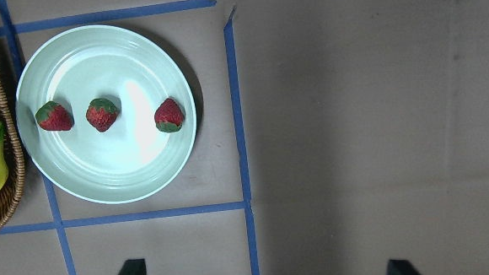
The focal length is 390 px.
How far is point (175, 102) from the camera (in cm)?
43.4
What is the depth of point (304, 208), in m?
0.473
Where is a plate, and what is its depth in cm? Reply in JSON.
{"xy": [97, 175], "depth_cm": 45.8}
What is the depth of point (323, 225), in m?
0.479
